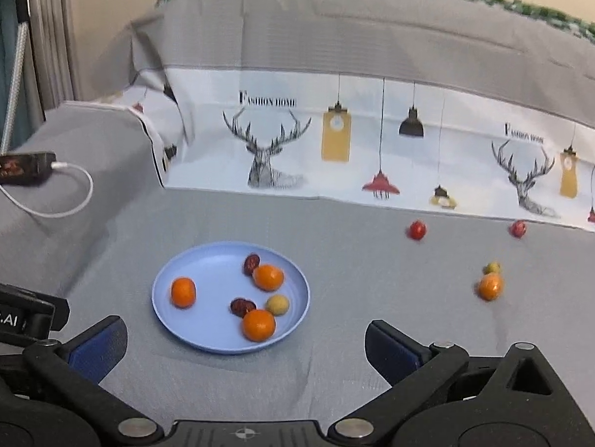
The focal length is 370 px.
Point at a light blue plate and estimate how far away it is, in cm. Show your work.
Location: (207, 325)
Endpoints: (151, 297), (309, 297)
Apparent size = 309 − 151 = 158 px
True size ≈ 19.5 cm
Depth = focal length × true size ÷ apparent size = 370 × 19.5 ÷ 158 = 45.7 cm
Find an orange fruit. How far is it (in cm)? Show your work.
Location: (259, 323)
Endpoints: (241, 325), (275, 325)
Apparent size = 275 − 241 = 34 px
True size ≈ 3.8 cm
Depth = focal length × true size ÷ apparent size = 370 × 3.8 ÷ 34 = 41.4 cm
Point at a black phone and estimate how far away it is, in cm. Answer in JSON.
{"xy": [27, 169], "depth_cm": 41.9}
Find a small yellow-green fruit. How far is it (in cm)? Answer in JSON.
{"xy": [275, 305], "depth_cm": 43.9}
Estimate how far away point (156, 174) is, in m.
0.703
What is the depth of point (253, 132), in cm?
77.8
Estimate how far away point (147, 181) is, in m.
0.672
